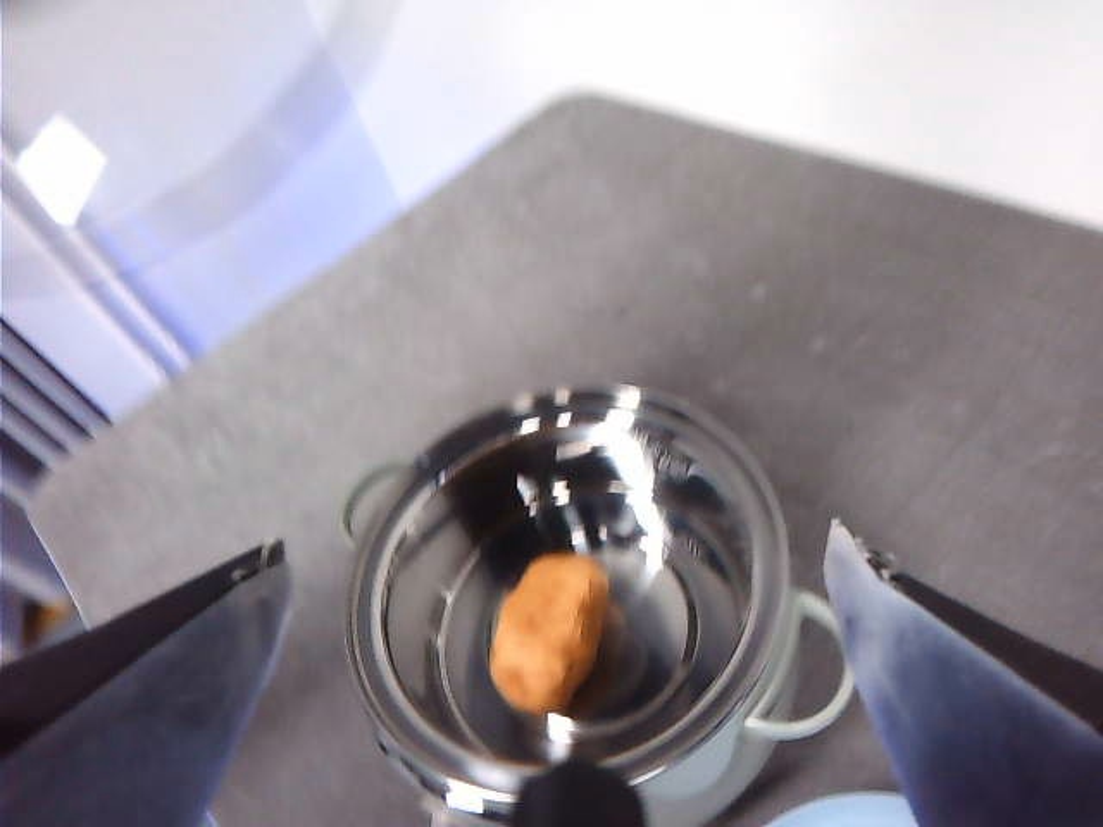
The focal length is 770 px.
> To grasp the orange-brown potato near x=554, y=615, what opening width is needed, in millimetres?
Approximately 55 mm.
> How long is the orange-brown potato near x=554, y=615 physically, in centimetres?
Estimated 8.8 cm.
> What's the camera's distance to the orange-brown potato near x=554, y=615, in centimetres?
Roughly 42.5 cm from the viewpoint.
